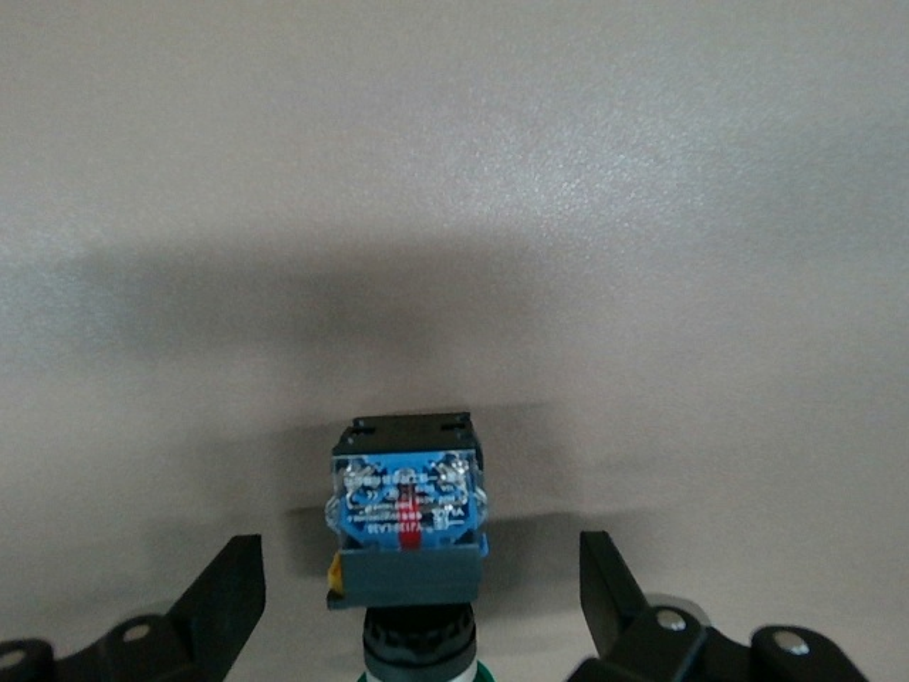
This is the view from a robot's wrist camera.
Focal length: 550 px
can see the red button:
no
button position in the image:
<408, 519>
